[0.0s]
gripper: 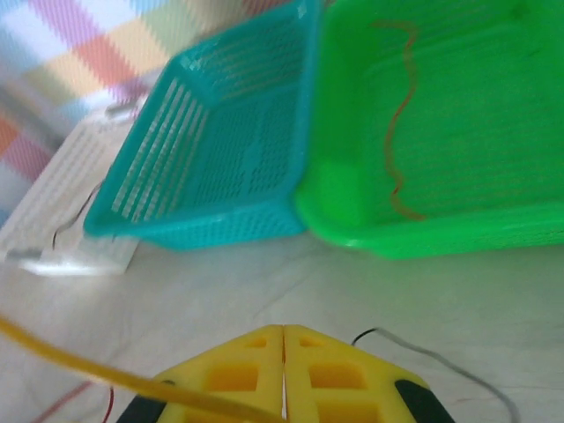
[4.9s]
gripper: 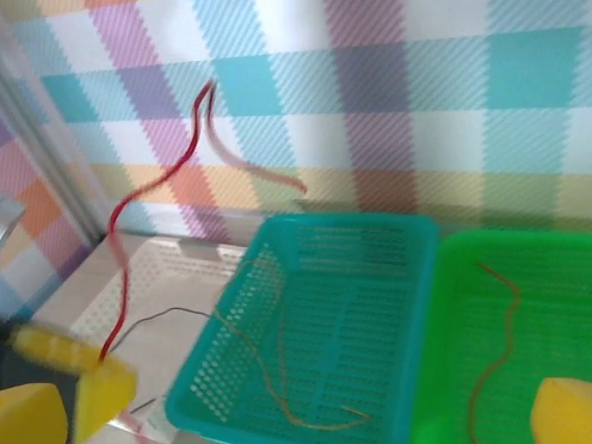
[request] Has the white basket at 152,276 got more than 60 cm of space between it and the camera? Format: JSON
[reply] {"result": true}
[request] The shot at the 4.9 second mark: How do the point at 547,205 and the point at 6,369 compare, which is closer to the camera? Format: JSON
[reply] {"result": "point at 6,369"}
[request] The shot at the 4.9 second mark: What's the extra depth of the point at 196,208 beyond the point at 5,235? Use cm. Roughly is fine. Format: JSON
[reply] {"result_cm": 66}
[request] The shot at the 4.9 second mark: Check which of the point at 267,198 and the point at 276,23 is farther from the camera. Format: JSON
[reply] {"result": "point at 267,198"}
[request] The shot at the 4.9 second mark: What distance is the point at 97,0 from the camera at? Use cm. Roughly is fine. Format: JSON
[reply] {"result_cm": 64}
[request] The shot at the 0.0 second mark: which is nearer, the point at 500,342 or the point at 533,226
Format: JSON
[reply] {"result": "point at 533,226"}
